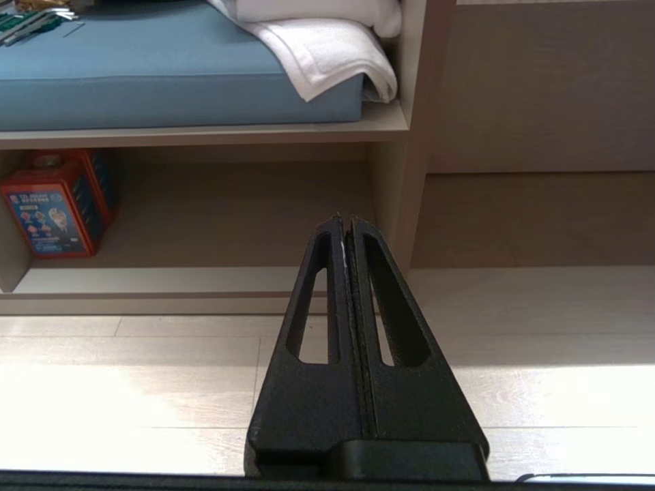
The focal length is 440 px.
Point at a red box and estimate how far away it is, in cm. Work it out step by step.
Location: (48, 191)
Edges: (38, 168), (69, 256)
Apparent size = sqrt((69 - 38)^2 + (256 - 168)^2) = 93 px
Real size: about 19.7 cm
Distance = focal length * real size / apparent size = 440 * 19.7 / 93 = 93.2 cm
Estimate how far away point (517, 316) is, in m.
0.931
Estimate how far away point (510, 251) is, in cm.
107.3
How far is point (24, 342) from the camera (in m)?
0.912
